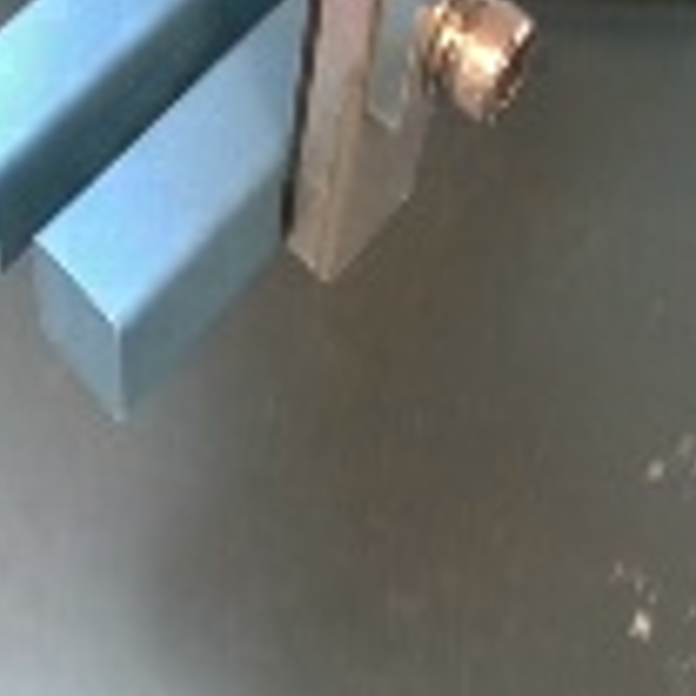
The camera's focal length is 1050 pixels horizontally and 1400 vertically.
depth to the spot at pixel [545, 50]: 28.8 cm
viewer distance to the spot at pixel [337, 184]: 13.3 cm
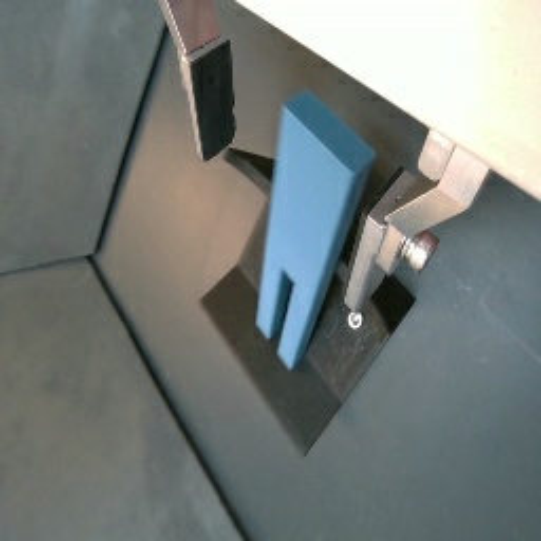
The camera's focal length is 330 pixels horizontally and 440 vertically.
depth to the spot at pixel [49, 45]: 30.8 cm
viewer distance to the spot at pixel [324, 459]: 26.1 cm
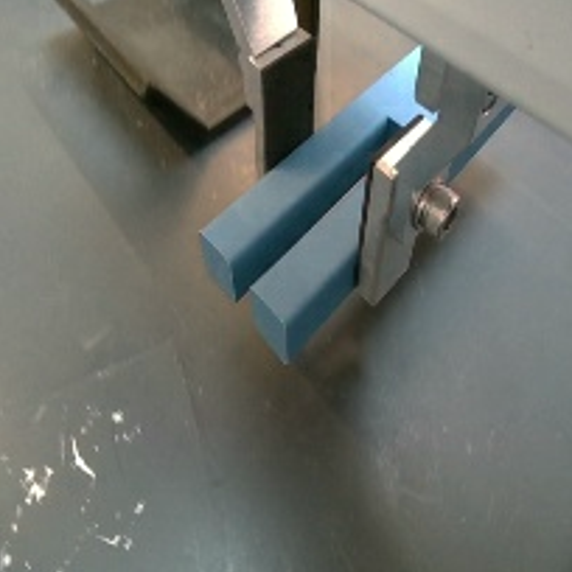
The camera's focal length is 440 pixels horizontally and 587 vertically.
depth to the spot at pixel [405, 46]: 27.3 cm
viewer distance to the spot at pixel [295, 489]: 14.6 cm
